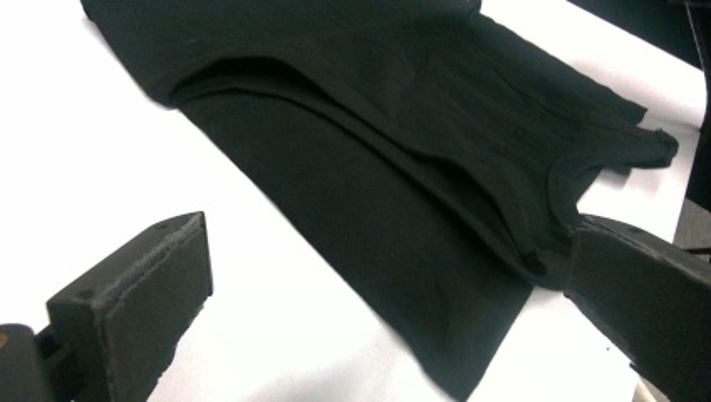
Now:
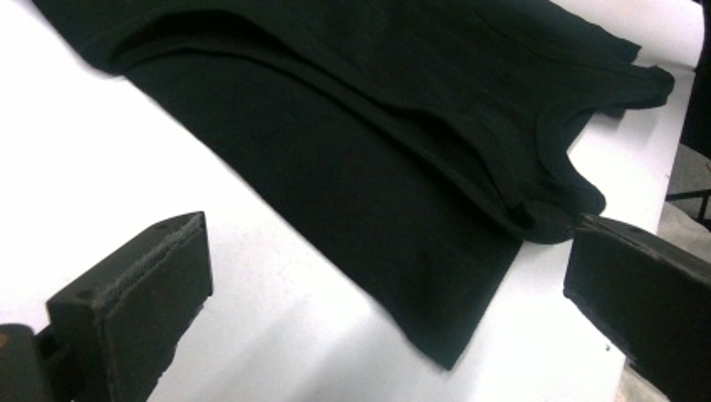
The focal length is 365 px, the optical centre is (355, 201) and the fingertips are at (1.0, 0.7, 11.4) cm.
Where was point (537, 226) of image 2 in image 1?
[548, 274]
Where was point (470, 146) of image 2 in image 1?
[487, 194]
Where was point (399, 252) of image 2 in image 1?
[418, 287]
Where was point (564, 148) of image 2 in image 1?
[574, 200]
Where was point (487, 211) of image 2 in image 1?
[501, 256]
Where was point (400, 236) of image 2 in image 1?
[420, 273]
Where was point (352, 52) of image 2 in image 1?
[382, 100]
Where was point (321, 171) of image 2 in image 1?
[349, 207]
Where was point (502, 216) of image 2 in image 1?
[515, 262]
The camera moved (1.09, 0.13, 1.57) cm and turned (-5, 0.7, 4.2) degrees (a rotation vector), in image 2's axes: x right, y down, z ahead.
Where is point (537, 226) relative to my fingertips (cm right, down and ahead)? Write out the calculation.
Same point in image 1: (548, 274)
Lens distortion: small
With the camera's turn undone = (548, 274) rotated by (5, -0.7, -4.2) degrees = (544, 227)
Disparity in x = 544 − 537 = 7 px, too small to triangulate
Estimated depth ≈ 15.0 cm
Right of the camera = (x − centre x) × depth / focal length = (537 − 355) × 15.0 / 365 = 7.5 cm
Down from the camera = (y − centre y) × depth / focal length = (226 − 201) × 15.0 / 365 = 1.0 cm
From the fingertips = (right, down, depth) − fingertips = (7.5, 1.0, 15.0) − (1.0, 0.7, 11.4) = (6.5, 0.3, 3.6) cm
Between the fingers? no
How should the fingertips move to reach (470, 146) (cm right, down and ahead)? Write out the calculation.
Same point in image 1: (487, 194)
Lens distortion: small
With the camera's turn undone = (487, 194) rotated by (5, -0.7, -4.2) degrees = (481, 153)
Disparity in x = 481 − 470 = 11 px
Pixels from centre = 481 − 355 = 126 px
Depth = (focal length × move right − pixels from centre × move ahead) / disparity = (365 × 1.09 − 126 × 1.57) / 11 = (397.85 − 197.82) / 11 = 200.03 / 11 = 18.2 cm
Right of the camera = (x − centre x) × depth / focal length = (470 − 355) × 18.2 / 365 = 5.7 cm
Down from the camera = (y − centre y) × depth / focal length = (146 − 201) × 18.2 / 365 = -2.7 cm
From the fingertips = (right, down, depth) − fingertips = (5.7, -2.7, 18.2) − (1.0, 0.7, 11.4) = (4.7, -3.4, 6.8) cm
Between the fingers? no
